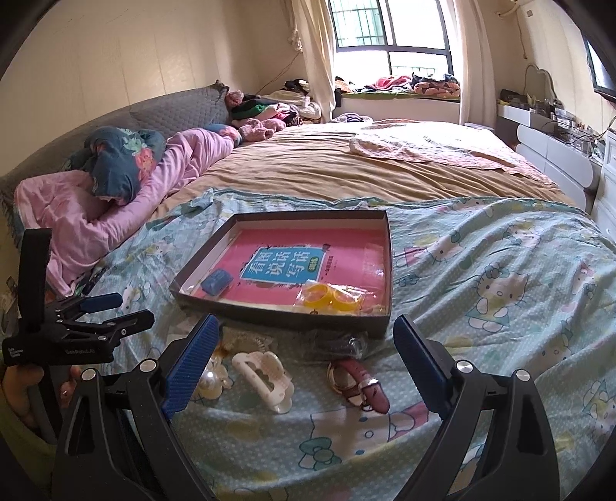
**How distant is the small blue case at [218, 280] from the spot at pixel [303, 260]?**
132 mm.

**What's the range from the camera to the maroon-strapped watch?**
150 mm.

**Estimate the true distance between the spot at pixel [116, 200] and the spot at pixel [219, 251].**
475 mm.

